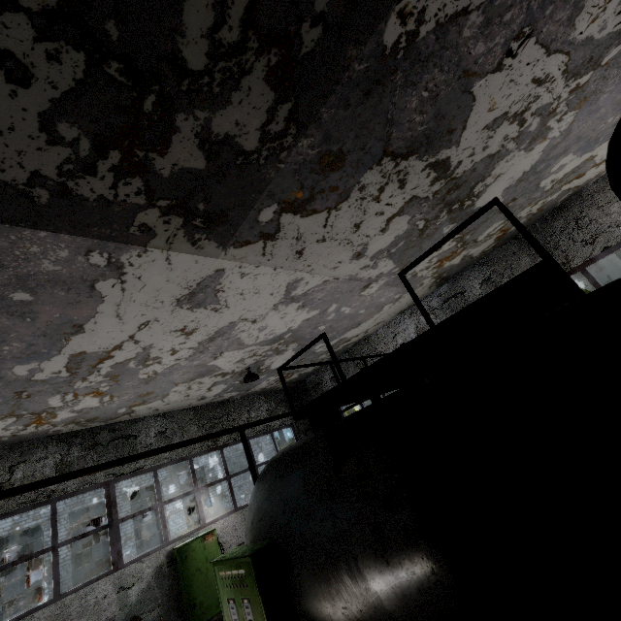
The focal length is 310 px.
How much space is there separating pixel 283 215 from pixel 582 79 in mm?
5430

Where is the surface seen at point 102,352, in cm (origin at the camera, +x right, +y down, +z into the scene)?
(-453, 92, 675)

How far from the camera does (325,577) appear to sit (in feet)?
13.9

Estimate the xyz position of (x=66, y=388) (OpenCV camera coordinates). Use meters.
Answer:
(-5.92, 1.89, 7.53)

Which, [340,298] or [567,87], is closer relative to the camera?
[567,87]

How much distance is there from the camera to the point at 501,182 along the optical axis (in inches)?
275

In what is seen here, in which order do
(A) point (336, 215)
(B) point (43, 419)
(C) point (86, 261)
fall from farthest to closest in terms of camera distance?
(B) point (43, 419), (A) point (336, 215), (C) point (86, 261)

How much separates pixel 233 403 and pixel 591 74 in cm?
1474

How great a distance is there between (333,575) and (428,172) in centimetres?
653

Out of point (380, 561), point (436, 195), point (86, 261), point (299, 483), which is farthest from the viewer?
point (436, 195)

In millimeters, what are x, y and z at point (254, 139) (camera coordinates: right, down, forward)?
(-695, -2132, 3865)

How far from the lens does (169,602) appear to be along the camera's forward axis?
934cm

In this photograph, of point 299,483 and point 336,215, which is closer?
point 299,483

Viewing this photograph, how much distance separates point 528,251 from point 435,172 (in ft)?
20.2

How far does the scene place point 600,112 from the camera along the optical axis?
6.10 m

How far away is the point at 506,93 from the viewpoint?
15.7ft

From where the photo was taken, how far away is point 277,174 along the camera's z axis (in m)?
4.45

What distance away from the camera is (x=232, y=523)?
1155 cm

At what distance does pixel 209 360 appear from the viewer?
30.8 ft

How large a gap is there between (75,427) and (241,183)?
10.2 meters

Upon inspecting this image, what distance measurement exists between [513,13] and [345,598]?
24.8 ft

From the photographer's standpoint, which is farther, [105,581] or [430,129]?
[105,581]

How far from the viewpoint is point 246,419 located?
14.2 metres
